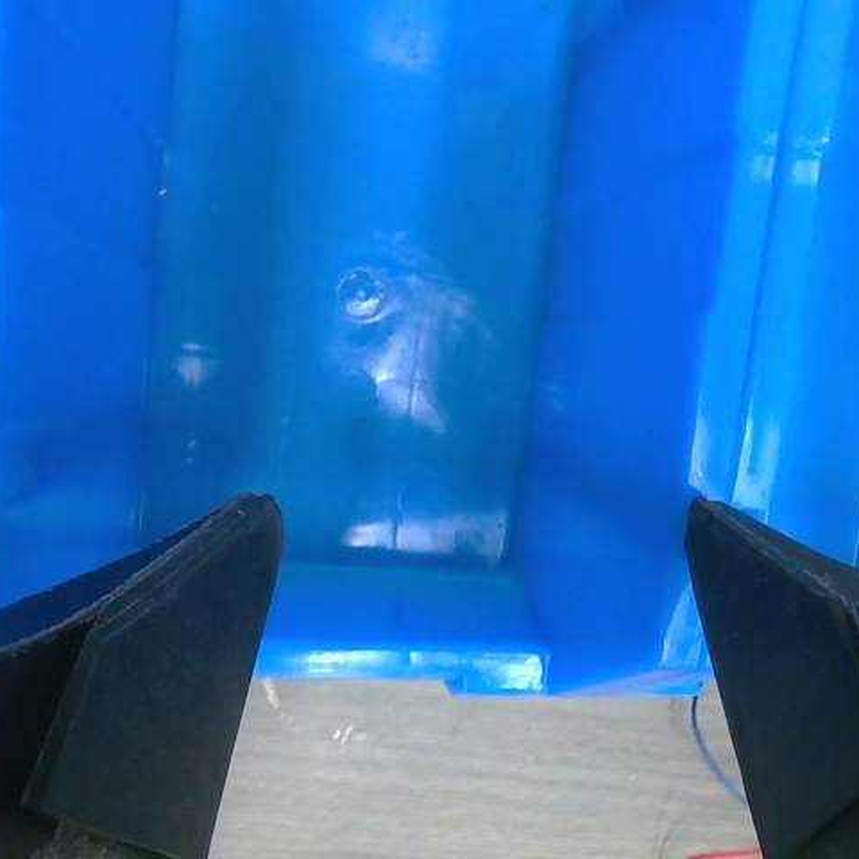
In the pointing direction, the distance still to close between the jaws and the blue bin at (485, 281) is 10.4 centimetres.
